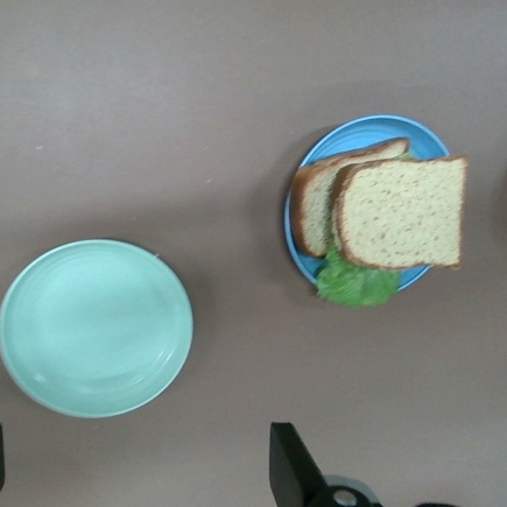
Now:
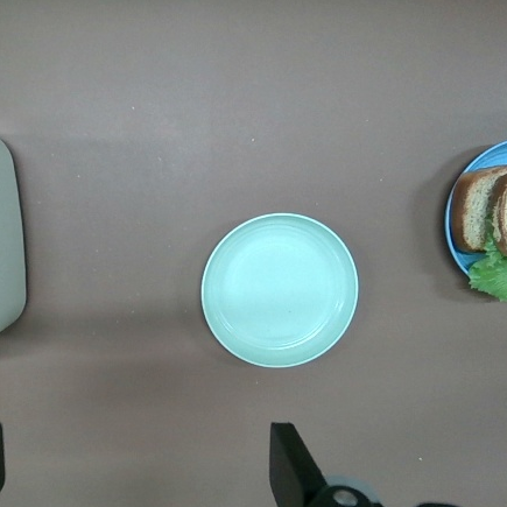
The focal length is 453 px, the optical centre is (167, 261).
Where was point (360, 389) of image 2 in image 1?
[214, 416]
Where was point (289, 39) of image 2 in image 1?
[66, 6]
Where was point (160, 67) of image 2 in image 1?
out of view
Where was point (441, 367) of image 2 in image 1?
[299, 380]
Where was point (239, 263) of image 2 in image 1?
[48, 302]
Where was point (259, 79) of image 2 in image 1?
[34, 66]
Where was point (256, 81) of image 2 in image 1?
[31, 68]
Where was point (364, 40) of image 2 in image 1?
[165, 1]
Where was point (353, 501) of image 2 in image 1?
on the gripper
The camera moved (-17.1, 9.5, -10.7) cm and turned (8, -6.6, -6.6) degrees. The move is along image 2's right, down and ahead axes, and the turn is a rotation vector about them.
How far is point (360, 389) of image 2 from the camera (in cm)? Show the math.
Match in image 1: (214, 416)
Lens distortion: small
Corrected for the turn = (214, 416) rotated by (-8, 6.6, 6.6) degrees = (249, 502)
Shift in y = 502 - 389 = 113 px
Pixels from centre = 502 - 261 = 241 px
Depth = (focal length · move down - pixels from centre · move ahead) / shift = (453 · 9.5 - 241 · (-10.7)) / 113 = (4303.5 - (-2578.7)) / 113 = 6882.2 / 113 = 60.9 cm
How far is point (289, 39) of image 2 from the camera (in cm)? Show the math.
Match in image 1: (66, 6)
Lens distortion: small
Corrected for the turn = (66, 6) rotated by (-8, 6.6, 6.6) degrees = (148, 81)
Shift in x = 148 - 289 = -141 px
Pixels from centre = 148 - 167 = -19 px
Depth = (focal length · move right - pixels from centre · move ahead) / shift = (453 · (-17.1) - (-19) · (-10.7)) / (-141) = (-7746.3 - 203.3) / (-141) = -7949.6 / (-141) = 56.4 cm
